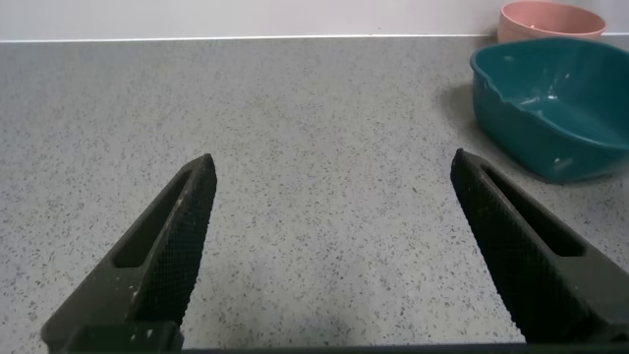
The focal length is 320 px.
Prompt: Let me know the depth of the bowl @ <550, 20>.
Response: around 21 inches

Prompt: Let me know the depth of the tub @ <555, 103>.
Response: around 17 inches

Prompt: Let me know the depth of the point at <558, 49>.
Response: around 16 inches

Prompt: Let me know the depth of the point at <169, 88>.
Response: around 18 inches

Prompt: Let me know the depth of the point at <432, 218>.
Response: around 12 inches

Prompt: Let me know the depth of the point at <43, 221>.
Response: around 12 inches

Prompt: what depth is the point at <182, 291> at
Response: around 3 inches

